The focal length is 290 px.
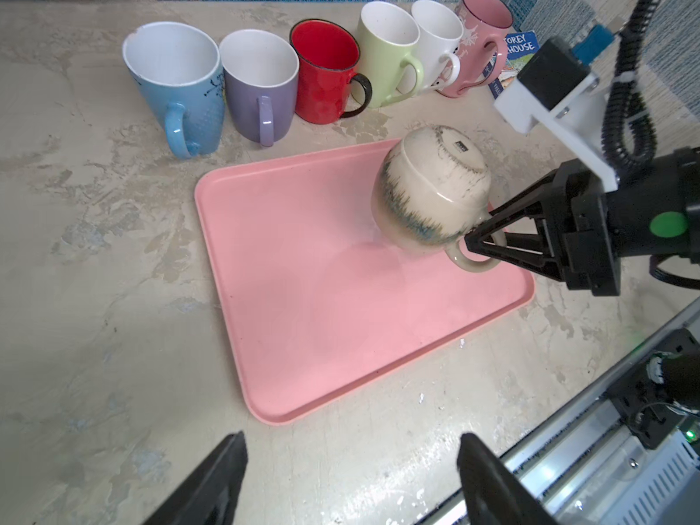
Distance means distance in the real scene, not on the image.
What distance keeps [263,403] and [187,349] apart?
86 mm

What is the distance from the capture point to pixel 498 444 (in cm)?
31.8

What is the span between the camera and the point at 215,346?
28.8 centimetres

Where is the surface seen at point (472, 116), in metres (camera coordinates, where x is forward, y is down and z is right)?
(0.511, -0.243, 0.217)

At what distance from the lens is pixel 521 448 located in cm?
32.5

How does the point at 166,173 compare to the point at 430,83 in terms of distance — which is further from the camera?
the point at 430,83

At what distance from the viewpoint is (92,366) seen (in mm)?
261

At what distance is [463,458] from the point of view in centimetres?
9.1

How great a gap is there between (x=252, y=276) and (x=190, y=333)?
0.08 m

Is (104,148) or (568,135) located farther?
(104,148)

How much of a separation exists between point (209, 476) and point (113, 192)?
0.35 m

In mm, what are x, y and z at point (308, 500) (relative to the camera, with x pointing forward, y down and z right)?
(263, 194, -36)

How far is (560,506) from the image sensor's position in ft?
1.02

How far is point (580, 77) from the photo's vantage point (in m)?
0.17

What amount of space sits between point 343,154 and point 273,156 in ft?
0.31

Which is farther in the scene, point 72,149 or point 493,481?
point 72,149

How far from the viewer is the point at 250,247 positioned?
32.8 cm

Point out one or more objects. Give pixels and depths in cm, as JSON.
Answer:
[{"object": "cream speckled mug", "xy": [433, 191], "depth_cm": 23.1}]
